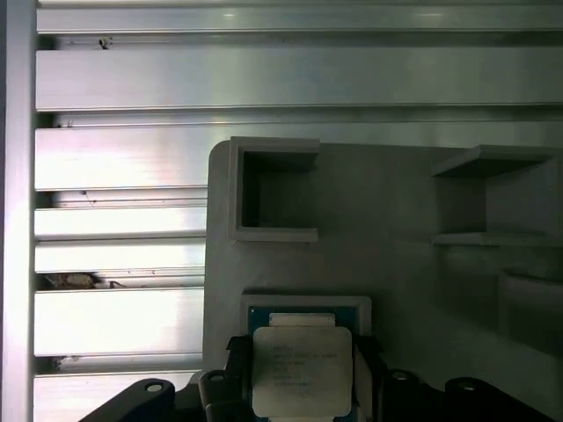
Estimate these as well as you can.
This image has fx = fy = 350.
The segment joining the cpu at (301, 370) and the spot at (415, 364) has a length of 60 millimetres.
The estimated depth of the spot at (498, 152) from the camera is 134 millimetres.
Straight-line distance, the spot at (273, 133) to the spot at (420, 168): 74 millimetres.
The 3D distance between the spot at (18, 47) and the spot at (333, 399) comes to 224 millimetres.
The distance between the lens and the cpu at (301, 370) is 144 millimetres.
